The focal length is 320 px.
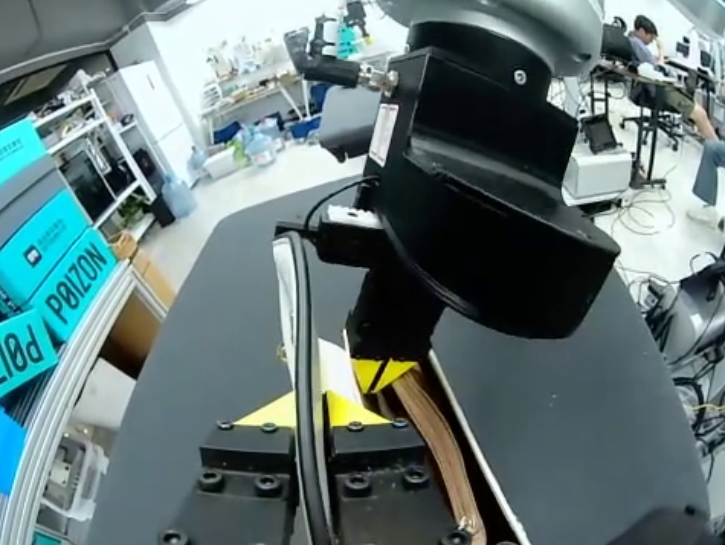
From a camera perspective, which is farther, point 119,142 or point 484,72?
point 119,142

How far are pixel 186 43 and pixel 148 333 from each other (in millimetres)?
5040

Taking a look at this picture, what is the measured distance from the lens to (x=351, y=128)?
1016 millimetres

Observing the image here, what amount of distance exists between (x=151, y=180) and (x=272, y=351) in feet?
12.902

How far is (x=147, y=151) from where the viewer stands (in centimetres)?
314.6

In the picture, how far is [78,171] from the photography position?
2.173 m

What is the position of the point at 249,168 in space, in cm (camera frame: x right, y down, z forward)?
(-140.4, -133.7, 378.8)

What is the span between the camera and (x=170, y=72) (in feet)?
11.184

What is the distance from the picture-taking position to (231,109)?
4113 mm

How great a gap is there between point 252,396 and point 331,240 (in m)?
0.292

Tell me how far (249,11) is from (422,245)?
535.8cm

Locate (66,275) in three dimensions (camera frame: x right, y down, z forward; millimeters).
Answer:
(-799, 5, 607)

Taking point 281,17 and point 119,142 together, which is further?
point 281,17

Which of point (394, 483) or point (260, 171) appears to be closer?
point (394, 483)

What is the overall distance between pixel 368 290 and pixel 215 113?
5146mm

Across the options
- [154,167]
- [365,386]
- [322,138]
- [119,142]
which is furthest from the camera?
[154,167]

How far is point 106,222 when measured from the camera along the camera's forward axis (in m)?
2.550

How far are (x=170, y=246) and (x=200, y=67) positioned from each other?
3265 millimetres

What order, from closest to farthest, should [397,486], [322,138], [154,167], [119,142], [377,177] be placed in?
[397,486]
[377,177]
[322,138]
[119,142]
[154,167]

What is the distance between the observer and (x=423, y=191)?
90 millimetres

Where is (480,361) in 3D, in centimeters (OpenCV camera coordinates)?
(12.6, 9.1, 31.6)

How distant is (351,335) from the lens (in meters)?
0.184

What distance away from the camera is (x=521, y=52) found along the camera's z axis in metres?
0.086
